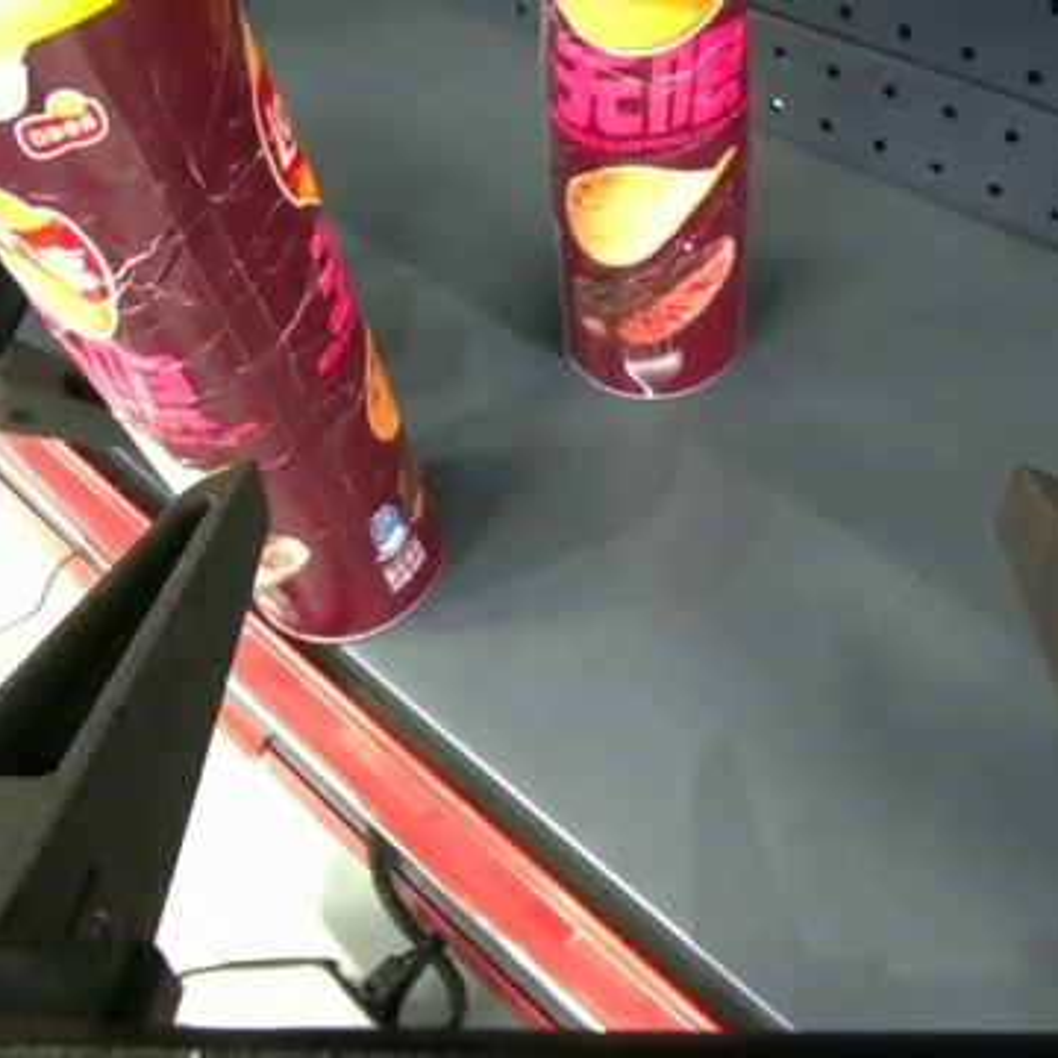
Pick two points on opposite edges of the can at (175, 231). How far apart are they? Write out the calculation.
True size ≈ 5.7 cm
Endpoints: (55, 331), (295, 132)
Size in the image = √((295 − 55)² + (331 − 132)²) = 312 px
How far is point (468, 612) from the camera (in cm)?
30.4
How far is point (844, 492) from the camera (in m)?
0.317
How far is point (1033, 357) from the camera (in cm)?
34.2
